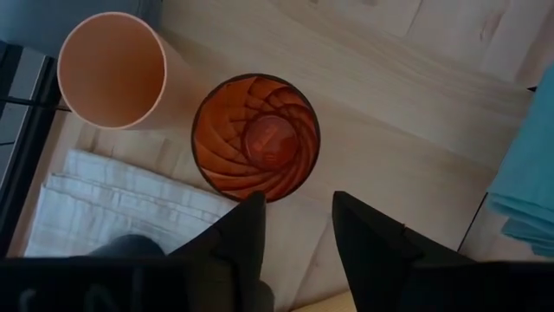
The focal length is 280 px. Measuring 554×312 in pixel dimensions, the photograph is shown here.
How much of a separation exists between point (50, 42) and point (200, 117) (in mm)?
118

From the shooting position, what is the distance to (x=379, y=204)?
302 millimetres

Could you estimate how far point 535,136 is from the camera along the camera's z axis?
0.684 feet

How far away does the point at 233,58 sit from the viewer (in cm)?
30.9

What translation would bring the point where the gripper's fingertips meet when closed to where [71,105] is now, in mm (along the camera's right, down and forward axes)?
(-148, -54, 74)

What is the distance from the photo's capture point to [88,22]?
7.14 inches

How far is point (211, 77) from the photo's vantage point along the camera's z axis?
312 mm

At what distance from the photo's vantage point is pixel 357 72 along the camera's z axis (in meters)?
0.299

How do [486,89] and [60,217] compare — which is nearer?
[486,89]

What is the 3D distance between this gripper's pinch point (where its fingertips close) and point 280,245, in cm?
26.0

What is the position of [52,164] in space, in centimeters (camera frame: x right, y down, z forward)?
(-30.7, 0.8, 37.5)

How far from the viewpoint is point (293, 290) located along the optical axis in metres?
0.355

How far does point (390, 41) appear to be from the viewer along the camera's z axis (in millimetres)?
296

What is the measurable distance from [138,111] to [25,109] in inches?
9.37

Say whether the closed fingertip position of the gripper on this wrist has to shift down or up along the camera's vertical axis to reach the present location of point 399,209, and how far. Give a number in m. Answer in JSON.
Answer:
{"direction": "down", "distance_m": 0.036}

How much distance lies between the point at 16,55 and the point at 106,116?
0.866 ft

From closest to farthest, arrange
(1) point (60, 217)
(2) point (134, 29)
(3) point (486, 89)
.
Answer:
(2) point (134, 29)
(3) point (486, 89)
(1) point (60, 217)

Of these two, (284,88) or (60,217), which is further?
(60,217)

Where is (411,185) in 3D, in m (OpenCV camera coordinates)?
(0.142, 0.028, 0.299)

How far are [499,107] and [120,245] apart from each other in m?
0.438

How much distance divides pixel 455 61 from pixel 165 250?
0.398 meters

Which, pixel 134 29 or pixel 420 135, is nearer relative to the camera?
pixel 134 29

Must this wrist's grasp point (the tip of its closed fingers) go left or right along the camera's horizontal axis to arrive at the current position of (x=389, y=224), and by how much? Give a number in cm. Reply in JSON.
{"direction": "right", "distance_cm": 2.0}

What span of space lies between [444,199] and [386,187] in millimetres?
62

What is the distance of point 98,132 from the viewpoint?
37.0cm

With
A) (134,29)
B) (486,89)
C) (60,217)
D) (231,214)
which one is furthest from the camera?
(60,217)

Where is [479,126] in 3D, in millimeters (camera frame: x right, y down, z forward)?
(211, -33, 292)
